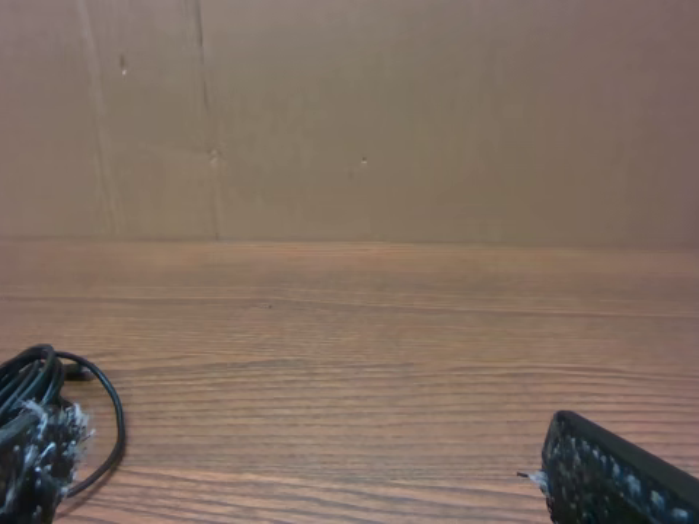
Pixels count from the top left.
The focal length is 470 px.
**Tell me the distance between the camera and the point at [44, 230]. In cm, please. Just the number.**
63.6

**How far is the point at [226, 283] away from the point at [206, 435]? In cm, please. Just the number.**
22.7

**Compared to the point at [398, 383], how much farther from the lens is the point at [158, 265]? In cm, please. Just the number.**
18.1

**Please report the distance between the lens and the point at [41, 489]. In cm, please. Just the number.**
7.6

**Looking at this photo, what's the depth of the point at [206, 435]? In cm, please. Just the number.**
32.6

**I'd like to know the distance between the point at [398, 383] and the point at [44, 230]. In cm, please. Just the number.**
55.3

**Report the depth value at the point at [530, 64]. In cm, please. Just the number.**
54.2

